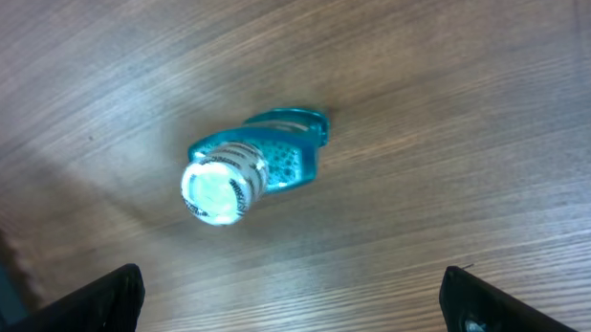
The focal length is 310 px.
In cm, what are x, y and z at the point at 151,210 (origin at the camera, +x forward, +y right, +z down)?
(34.7, -16.3, 5.0)

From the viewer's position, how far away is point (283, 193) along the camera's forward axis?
1.031 feet

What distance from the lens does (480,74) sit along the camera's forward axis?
0.840 ft

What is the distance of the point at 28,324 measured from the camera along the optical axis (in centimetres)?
5.9

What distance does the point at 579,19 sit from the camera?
0.236 m

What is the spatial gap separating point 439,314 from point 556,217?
0.143m

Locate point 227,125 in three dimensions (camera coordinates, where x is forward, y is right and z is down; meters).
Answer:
(0.306, -0.067, -0.040)

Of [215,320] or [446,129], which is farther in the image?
[215,320]

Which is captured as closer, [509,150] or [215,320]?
[509,150]

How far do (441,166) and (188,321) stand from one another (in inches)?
13.51

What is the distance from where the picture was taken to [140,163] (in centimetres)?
33.4

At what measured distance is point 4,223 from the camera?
394 mm

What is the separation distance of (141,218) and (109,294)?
30.7 centimetres

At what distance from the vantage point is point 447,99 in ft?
0.871

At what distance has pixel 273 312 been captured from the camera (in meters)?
0.355

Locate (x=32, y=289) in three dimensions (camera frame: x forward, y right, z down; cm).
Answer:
(41.7, -36.2, 16.9)

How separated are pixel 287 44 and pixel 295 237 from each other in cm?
19.0

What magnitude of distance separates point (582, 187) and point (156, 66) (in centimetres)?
40.1

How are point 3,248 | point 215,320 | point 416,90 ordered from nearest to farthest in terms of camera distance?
point 416,90, point 215,320, point 3,248

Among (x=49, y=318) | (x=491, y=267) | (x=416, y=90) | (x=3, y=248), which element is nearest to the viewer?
(x=49, y=318)

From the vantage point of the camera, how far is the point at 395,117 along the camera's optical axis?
0.907 ft

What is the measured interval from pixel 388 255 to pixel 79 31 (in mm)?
384
